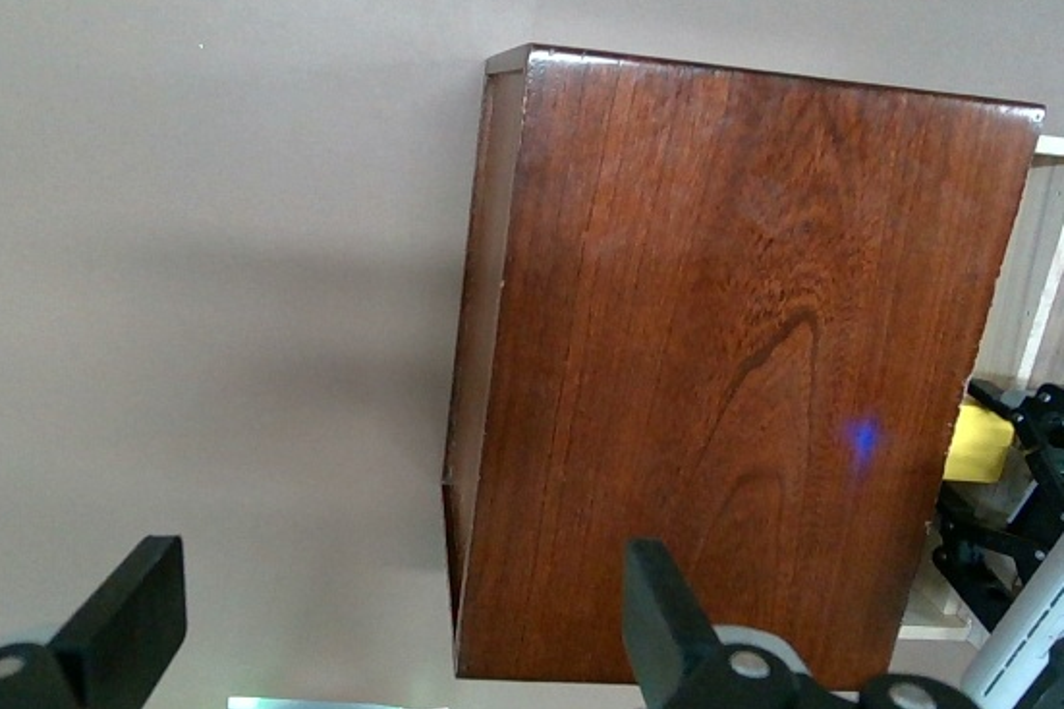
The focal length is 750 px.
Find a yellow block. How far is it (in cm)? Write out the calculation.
Location: (980, 437)
Endpoints: (968, 482), (990, 412)
Size in pixels = √((990 − 968)² + (482 − 412)²) = 73 px
Real size ≈ 4.6 cm
Distance from the camera = focal length × real size ÷ size in pixels = 750 × 4.6 ÷ 73 = 47.3 cm
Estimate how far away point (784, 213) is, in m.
0.36
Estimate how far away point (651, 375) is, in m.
0.38
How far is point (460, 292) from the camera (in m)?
0.58
